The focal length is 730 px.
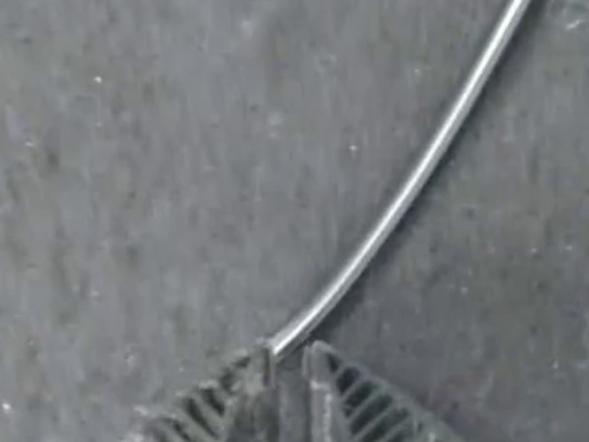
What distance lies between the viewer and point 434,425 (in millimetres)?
100

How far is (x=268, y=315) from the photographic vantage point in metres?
0.127

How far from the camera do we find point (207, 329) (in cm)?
12.9

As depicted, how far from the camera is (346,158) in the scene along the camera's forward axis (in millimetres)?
124

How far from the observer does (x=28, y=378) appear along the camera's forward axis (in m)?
0.134

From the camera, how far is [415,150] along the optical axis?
0.122m

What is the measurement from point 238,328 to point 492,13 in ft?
0.221

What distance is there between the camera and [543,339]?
12.0cm

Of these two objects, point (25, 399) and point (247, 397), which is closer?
point (247, 397)

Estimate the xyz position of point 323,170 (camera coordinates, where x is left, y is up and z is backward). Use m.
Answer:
(-0.005, 0.009, -0.125)

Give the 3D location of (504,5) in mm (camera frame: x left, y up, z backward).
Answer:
(-34, 34, -119)

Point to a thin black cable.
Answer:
(430,170)

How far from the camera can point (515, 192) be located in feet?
0.394

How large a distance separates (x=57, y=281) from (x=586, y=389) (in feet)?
0.307

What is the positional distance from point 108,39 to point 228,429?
6.9 centimetres
